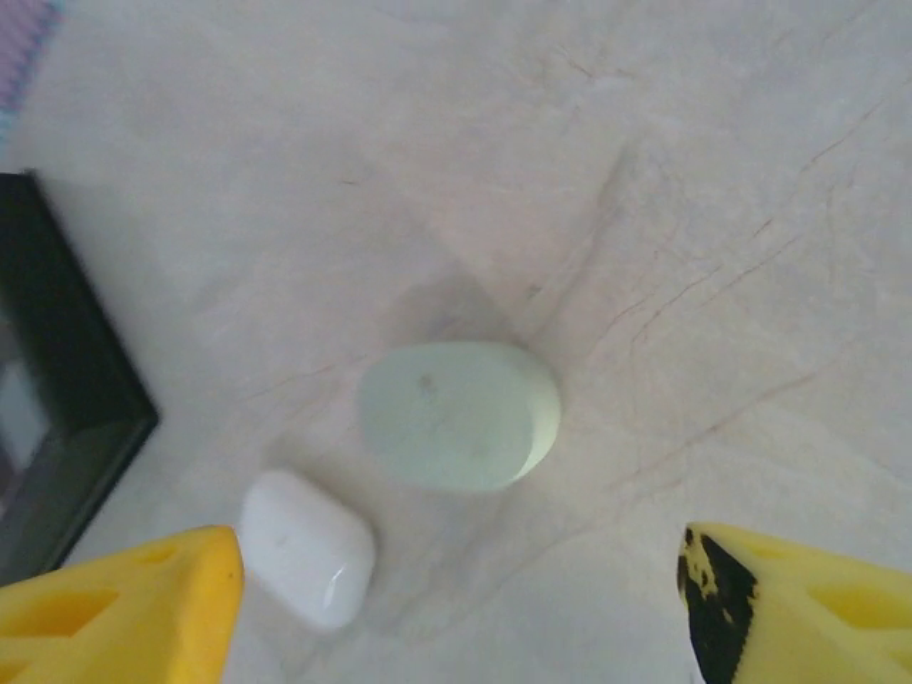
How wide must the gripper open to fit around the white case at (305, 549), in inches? around 2.3 in
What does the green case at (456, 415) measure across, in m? around 0.040 m
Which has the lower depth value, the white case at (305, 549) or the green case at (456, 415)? the green case
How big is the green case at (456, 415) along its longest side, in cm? around 5.9 cm
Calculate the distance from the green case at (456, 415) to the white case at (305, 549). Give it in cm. around 8.6 cm
